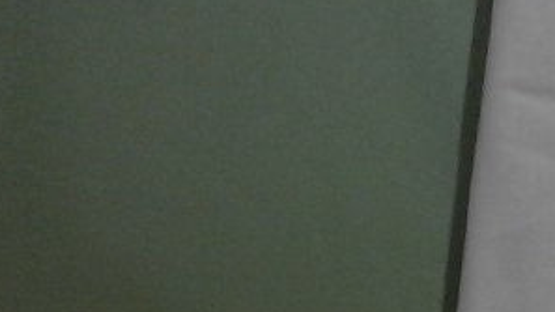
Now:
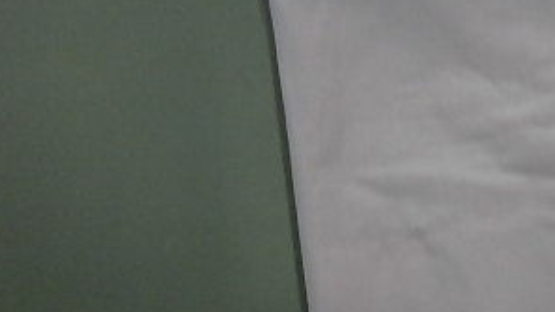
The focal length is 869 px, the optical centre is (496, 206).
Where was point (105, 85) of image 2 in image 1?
out of view
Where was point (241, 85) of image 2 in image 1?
out of view
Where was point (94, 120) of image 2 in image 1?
out of view
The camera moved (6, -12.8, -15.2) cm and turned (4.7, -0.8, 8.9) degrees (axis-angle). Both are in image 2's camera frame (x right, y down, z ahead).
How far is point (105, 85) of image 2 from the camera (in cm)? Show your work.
In image 1: out of view, so can't triangulate
Depth by eye: about 33.9 cm
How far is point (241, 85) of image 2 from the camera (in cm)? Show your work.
In image 1: out of view, so can't triangulate
Depth by eye: about 34.5 cm
